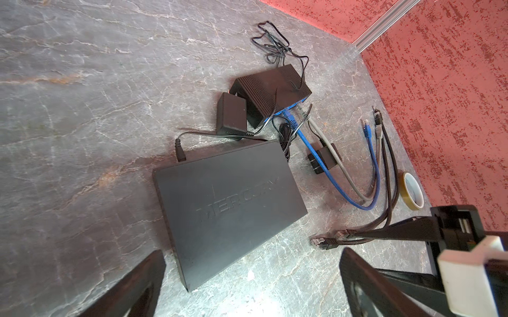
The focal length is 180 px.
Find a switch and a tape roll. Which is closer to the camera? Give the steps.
Switch: pixel (228, 203), depth ≈ 18.5 cm
Tape roll: pixel (412, 192), depth ≈ 45.9 cm
Depths: 18.5 < 45.9
Answer: switch
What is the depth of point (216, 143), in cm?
23.1
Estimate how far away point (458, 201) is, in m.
0.512
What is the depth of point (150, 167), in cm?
18.3
